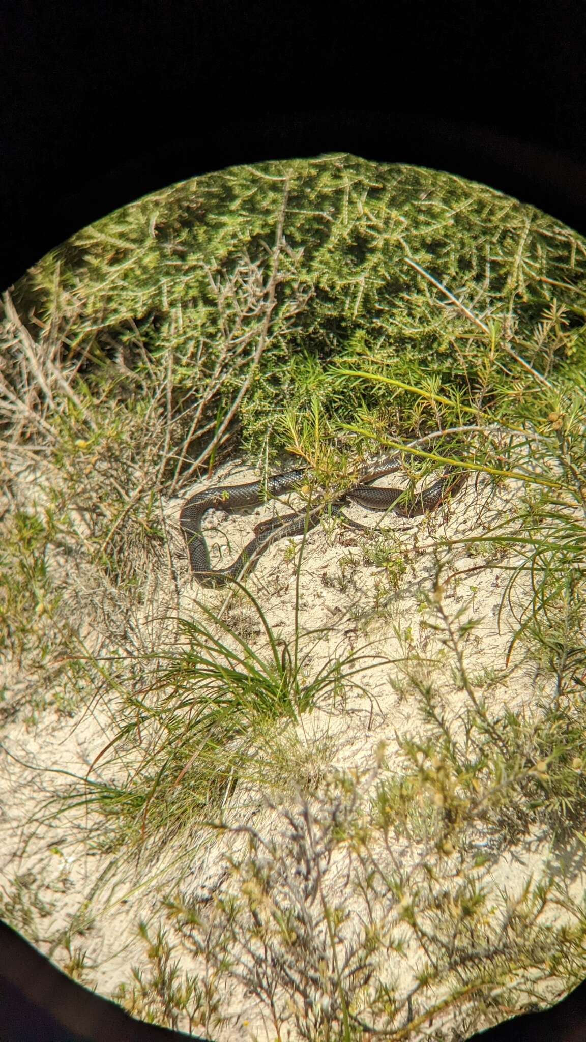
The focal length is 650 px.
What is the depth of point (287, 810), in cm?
84.8
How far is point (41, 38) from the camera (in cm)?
71.7
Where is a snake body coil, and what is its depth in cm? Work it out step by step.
Position in the image: (292, 519)
Edge pixels: (185, 538), (465, 480)
Size in pixels = √((465 − 185)² + (538 − 480)²) = 286 px
Physical size ≈ 48.0 cm
Distance from the camera = focal length × physical size / size in pixels = 650 × 48.0 / 286 = 109.1 cm
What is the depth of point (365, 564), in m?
1.037
